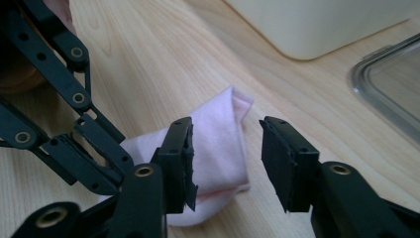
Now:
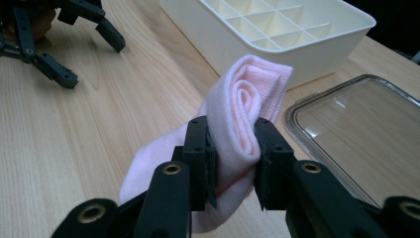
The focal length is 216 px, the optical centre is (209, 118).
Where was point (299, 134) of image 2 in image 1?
[374, 99]
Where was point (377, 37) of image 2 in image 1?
out of view
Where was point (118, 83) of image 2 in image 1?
[134, 47]
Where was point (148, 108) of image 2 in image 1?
[172, 74]
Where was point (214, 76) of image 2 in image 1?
[251, 33]
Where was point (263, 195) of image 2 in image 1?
on the gripper
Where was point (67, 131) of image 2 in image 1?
hidden
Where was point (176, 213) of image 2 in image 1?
on the gripper
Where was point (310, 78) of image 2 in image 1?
[380, 26]
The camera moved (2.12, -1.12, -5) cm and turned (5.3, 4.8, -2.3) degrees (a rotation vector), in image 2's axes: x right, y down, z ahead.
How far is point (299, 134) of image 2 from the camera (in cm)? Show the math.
In image 1: (374, 99)
Lens distortion: small
With the camera's turn undone = (374, 99) rotated by (-5.3, -4.8, 2.3) degrees = (347, 125)
Parallax in x = 347 - 299 = 48 px
Pixels from centre = 347 - 209 = 138 px
Depth = (focal length * move right - pixels from centre * move ahead) / parallax = (216 * 2.12 - 138 * (-5)) / 48 = (457.92 - (-690)) / 48 = 1147.92 / 48 = 23.9 cm
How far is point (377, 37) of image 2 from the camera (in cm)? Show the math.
In image 1: out of view, so can't triangulate
Depth by eye ~ 128.1 cm
